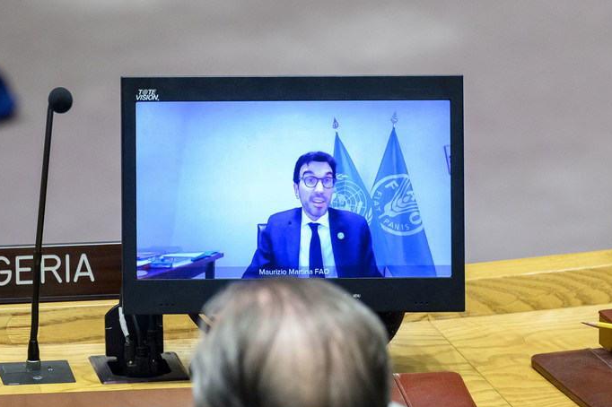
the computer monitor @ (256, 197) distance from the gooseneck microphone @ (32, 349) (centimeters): 30
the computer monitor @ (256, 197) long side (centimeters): 37
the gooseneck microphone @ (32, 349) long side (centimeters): 33
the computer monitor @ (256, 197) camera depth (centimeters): 168
